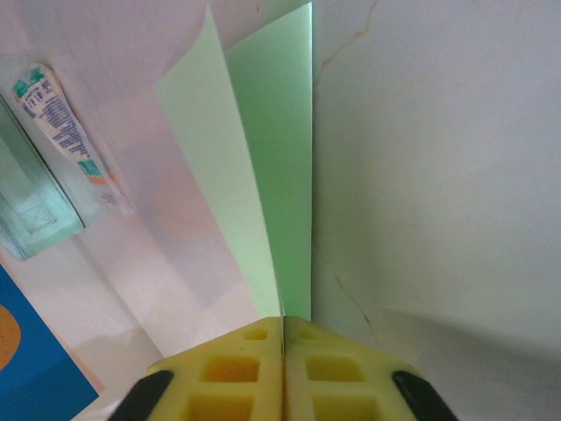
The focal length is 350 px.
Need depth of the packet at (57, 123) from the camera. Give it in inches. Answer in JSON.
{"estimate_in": 9.9}
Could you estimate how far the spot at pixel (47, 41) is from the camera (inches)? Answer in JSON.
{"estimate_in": 7.9}
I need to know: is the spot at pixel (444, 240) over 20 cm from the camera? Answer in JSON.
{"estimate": false}
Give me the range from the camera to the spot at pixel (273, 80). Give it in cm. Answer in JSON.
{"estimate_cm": 8.6}
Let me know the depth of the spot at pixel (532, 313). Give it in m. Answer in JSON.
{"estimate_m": 0.072}
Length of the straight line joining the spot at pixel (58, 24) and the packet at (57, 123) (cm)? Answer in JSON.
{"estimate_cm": 9.7}
